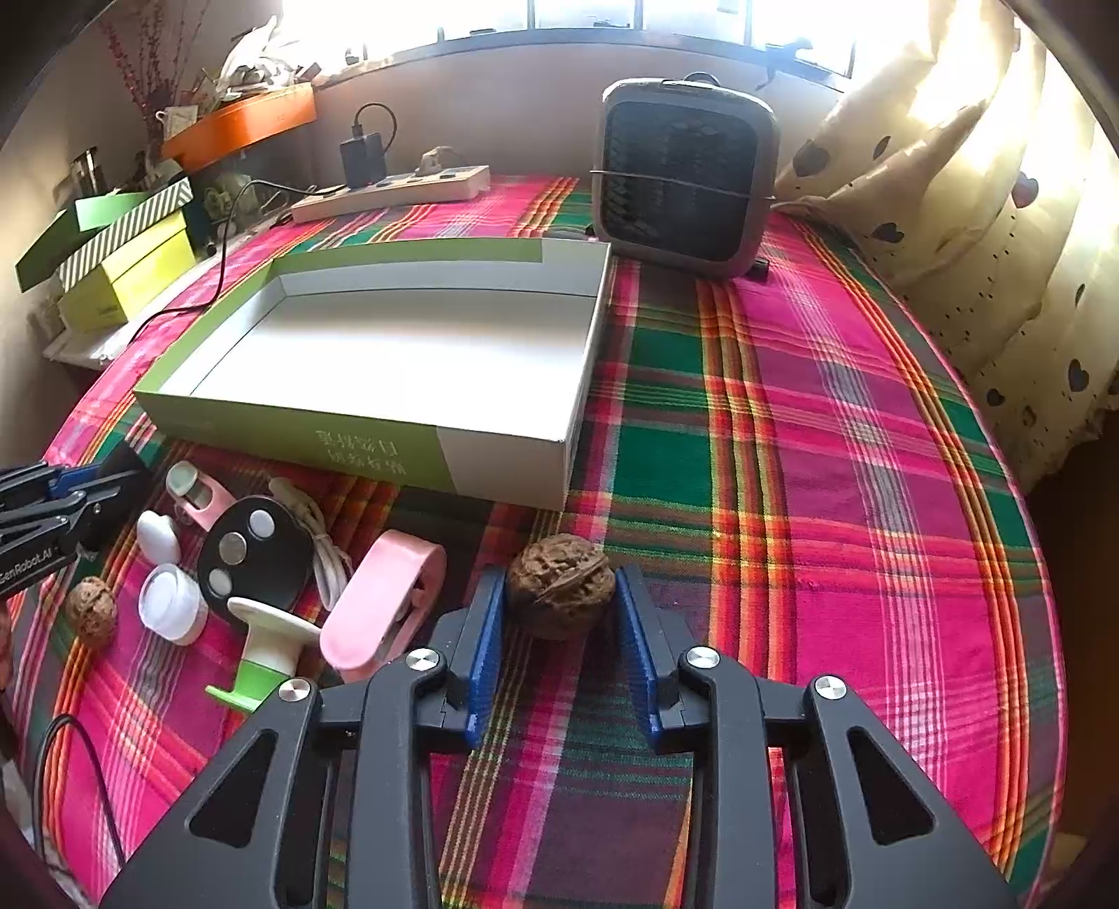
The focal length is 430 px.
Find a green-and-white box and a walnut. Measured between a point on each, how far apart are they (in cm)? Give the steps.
Green-and-white box: at (437, 364), depth ≈ 19.4 cm
Walnut: at (561, 579), depth ≈ 10.6 cm
Offset across the image ≈ 9.6 cm
Depth offset = 19.4 - 10.6 = 8.8 cm
Total distance = sqrt(offset across the image^2 + depth offset^2) = sqrt(9.6^2 + 8.8^2) = 13.0 cm
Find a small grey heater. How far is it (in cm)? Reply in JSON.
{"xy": [685, 156], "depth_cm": 19.7}
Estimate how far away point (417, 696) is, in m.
0.069
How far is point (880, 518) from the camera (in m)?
0.140
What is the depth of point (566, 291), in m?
0.230
